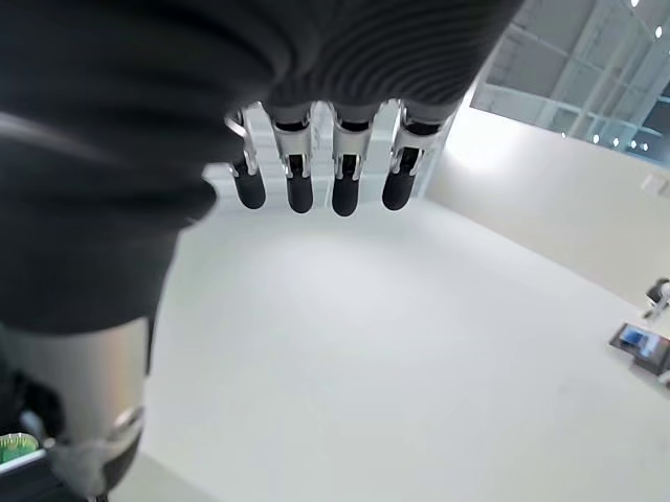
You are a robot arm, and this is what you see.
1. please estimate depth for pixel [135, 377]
73 mm
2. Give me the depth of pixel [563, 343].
1311 mm
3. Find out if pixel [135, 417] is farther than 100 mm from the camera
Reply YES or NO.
NO
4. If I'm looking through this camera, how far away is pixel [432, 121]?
112 mm
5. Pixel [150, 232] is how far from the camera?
62 mm
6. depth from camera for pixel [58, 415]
65 mm
